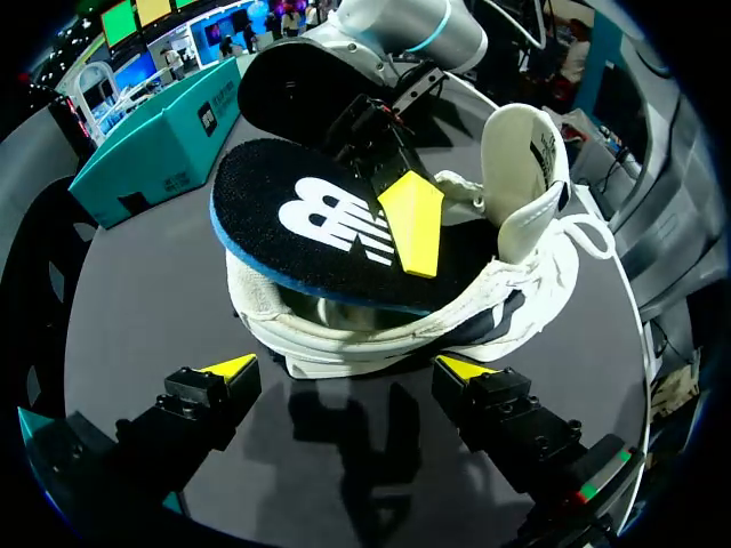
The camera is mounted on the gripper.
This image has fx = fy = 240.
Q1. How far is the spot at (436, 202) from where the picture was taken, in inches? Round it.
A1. Depth: 4in.

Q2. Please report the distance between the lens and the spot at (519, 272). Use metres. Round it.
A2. Estimated at 0.10m.

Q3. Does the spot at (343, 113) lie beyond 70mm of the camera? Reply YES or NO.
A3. YES.

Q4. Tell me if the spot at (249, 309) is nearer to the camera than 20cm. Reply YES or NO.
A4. YES.

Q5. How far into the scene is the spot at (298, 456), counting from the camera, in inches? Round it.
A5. Roughly 6in.

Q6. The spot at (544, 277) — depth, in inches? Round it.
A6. The depth is 5in.

